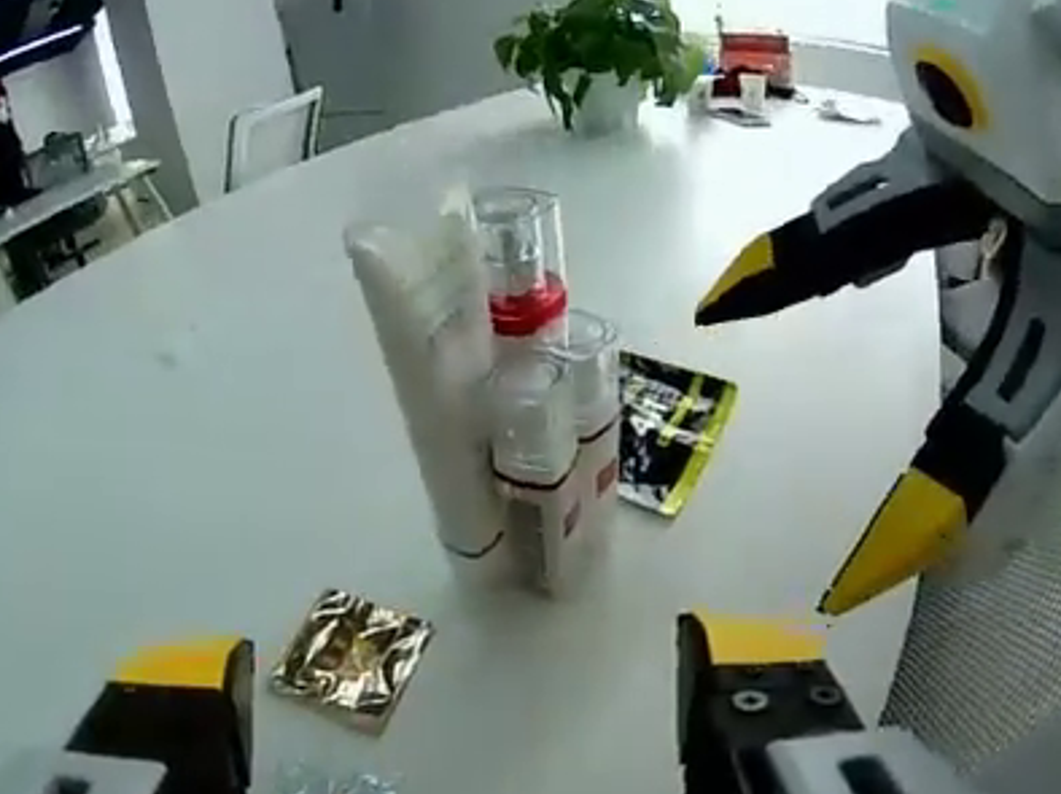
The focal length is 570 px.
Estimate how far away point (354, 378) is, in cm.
43.3
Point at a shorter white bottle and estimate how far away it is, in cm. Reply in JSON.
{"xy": [526, 391], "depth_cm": 18.9}
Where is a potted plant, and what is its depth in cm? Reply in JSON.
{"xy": [609, 44], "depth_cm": 84.5}
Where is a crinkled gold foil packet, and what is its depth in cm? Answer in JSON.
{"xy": [351, 655], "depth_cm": 23.9}
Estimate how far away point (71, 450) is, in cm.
41.3
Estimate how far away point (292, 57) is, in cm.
332.0
